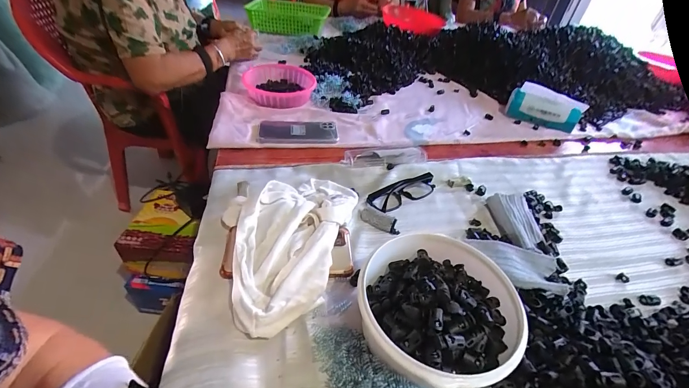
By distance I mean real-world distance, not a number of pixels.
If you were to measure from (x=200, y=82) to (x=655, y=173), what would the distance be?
3.715 feet

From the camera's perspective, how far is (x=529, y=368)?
0.311 meters

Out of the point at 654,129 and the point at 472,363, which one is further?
the point at 654,129

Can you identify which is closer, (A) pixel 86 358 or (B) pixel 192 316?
(A) pixel 86 358

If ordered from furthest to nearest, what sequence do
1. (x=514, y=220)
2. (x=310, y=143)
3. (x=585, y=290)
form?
(x=310, y=143), (x=514, y=220), (x=585, y=290)

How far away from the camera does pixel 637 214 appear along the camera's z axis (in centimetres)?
55.5

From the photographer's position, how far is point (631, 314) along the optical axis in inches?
15.30

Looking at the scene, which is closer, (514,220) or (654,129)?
(514,220)

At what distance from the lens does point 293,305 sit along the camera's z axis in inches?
13.49

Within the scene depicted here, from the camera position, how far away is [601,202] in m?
0.574

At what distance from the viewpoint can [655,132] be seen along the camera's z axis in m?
0.820

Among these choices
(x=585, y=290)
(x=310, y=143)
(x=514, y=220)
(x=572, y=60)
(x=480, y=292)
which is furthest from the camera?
(x=572, y=60)

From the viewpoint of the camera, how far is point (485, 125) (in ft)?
2.582

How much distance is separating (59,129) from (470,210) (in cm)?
160.8

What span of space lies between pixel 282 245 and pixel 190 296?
12.3cm

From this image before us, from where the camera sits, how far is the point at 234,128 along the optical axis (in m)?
0.652

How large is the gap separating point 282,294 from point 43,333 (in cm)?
19.8

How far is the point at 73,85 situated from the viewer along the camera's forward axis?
4.001ft

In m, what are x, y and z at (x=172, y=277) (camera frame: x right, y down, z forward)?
(-0.427, 0.208, 0.787)

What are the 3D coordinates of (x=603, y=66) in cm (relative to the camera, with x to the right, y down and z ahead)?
(77.8, -38.3, 95.2)

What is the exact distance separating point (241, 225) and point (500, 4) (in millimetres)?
1845

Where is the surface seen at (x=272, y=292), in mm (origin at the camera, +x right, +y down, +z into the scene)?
(-81, 111, 357)

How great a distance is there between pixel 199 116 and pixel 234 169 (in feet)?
1.932
